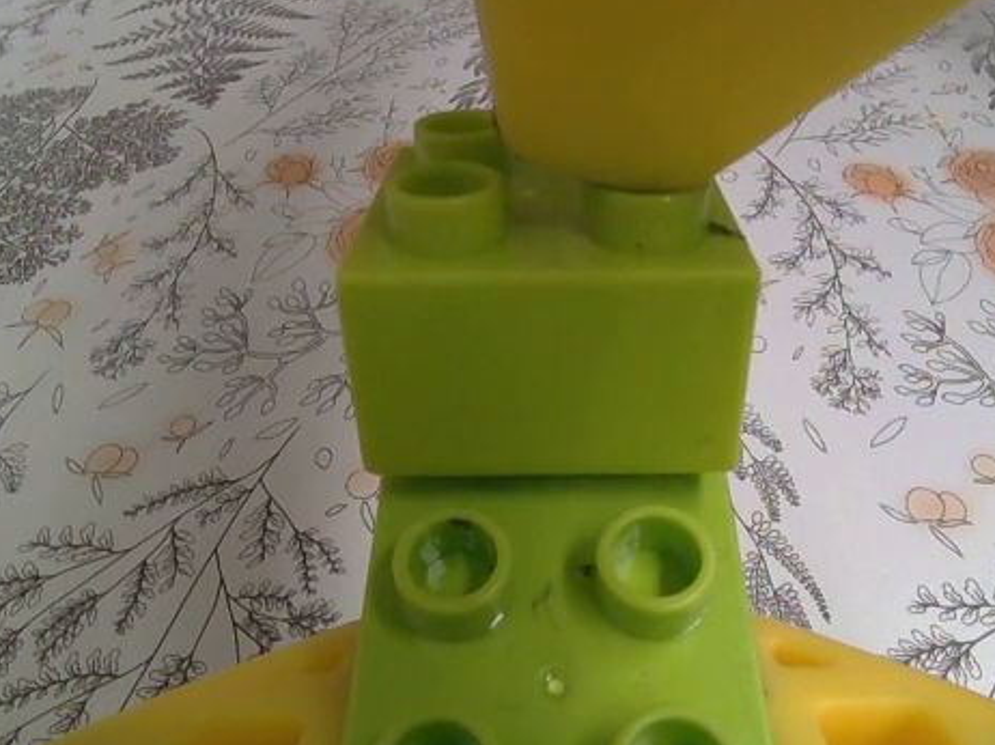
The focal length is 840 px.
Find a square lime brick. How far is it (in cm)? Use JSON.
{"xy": [558, 707], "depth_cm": 6.1}
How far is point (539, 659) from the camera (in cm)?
6.3
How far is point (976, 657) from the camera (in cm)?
16.8
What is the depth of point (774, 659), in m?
0.077
